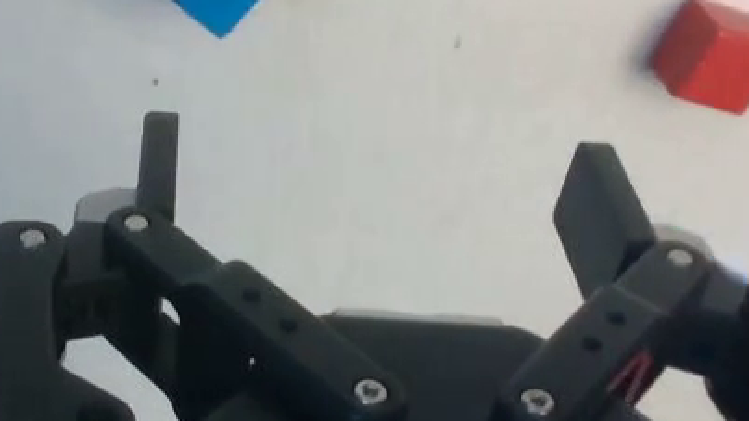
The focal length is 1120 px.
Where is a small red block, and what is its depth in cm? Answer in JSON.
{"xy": [714, 58], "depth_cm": 40.3}
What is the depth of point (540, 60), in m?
0.433
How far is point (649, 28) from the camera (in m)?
0.425
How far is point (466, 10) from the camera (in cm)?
41.8
